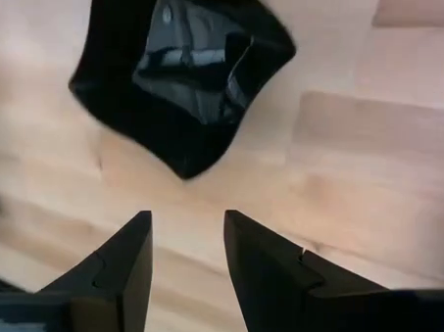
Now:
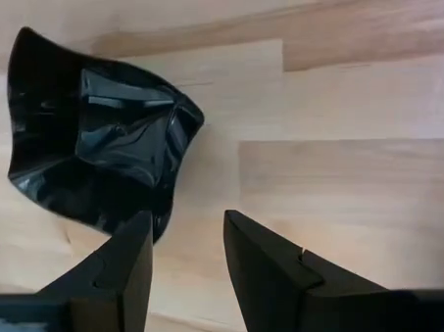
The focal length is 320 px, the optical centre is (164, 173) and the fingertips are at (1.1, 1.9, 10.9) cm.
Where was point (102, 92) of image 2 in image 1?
[178, 13]
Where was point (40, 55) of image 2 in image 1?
out of view
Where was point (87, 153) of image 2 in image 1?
[145, 77]
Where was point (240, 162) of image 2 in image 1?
[300, 110]
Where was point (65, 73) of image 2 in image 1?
out of view
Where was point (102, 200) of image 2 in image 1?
[152, 130]
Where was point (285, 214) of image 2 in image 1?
[324, 170]
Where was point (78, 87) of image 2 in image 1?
[154, 6]
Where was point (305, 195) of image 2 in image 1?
[351, 154]
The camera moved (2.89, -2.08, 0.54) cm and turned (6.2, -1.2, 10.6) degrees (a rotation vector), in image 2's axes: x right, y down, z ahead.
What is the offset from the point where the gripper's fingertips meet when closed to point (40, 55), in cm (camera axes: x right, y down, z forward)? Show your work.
In image 1: out of view, so can't triangulate
Depth by eye: about 13.3 cm
Right of the camera = (x - centre x) * depth / focal length = (40 - 164) * 13.3 / 320 = -5.2 cm
Down from the camera = (y - centre y) * depth / focal length = (55 - 173) * 13.3 / 320 = -4.9 cm
Offset = (right, down, depth) - fingertips = (-5.2, -4.9, 13.3) - (1.1, 1.9, 10.9) = (-6.3, -6.8, 2.4) cm
Would the fingertips close on that exact spot? no
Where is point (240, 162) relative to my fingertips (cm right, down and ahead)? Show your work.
In image 1: (300, 110)
Lens distortion: small
Corrected for the turn = (300, 110) rotated by (-6.2, 1.2, -10.6) degrees = (295, 121)
Parallax in x = 295 - 240 = 55 px
Pixels from centre = 295 - 164 = 131 px
Depth = (focal length * move right - pixels from centre * move ahead) / parallax = (320 * 2.89 - 131 * 0.54) / 55 = (924.8 - 70.74) / 55 = 854.06 / 55 = 15.5 cm
Right of the camera = (x - centre x) * depth / focal length = (240 - 164) * 15.5 / 320 = 3.7 cm
Down from the camera = (y - centre y) * depth / focal length = (162 - 173) * 15.5 / 320 = -0.5 cm
Offset = (right, down, depth) - fingertips = (3.7, -0.5, 15.5) - (1.1, 1.9, 10.9) = (2.6, -2.4, 4.6) cm
Would the fingertips close on that exact spot? no
